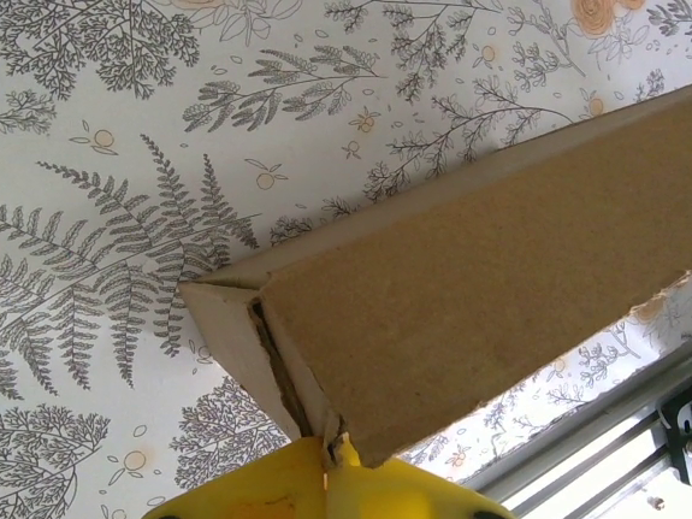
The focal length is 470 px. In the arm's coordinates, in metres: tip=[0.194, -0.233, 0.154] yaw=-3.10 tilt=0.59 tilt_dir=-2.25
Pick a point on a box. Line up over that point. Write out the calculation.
Box: pixel (374, 328)
Spot straight below the gripper: (209, 361)
Error right in the picture ≈ 0.006 m
Error up in the picture ≈ 0.027 m
Picture right, in the arm's axes = (cos(yaw), sin(yaw)) = (cos(-3.10), sin(-3.10)) = (-0.999, -0.042)
Picture up, in the arm's axes = (-sin(yaw), cos(yaw)) = (0.042, -0.999)
Move = error right × picture right + error up × picture up = 0.006 × (-0.999, -0.042) + 0.027 × (0.042, -0.999) = (-0.005, -0.027) m
Target = tip + move = (0.194, -0.233) + (-0.005, -0.027) = (0.189, -0.260) m
Length of the move = √((-0.005)² + (-0.027)²) = 0.027 m
Lined up already (within 0.02 m)? 0.027 ≥ 0.02, so no
